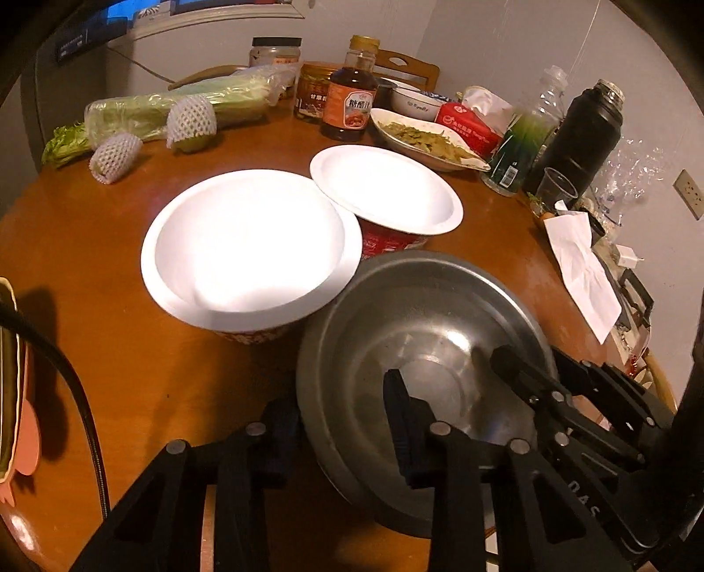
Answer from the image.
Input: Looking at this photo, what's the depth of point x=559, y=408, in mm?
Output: That's 86 mm.
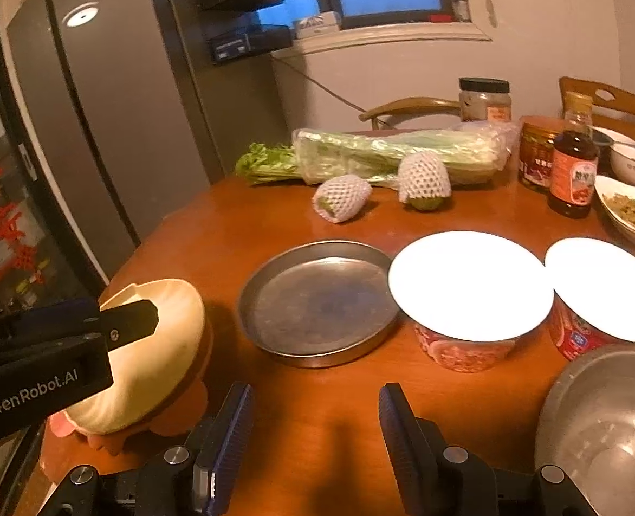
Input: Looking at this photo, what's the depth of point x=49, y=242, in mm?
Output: That's 1298 mm.
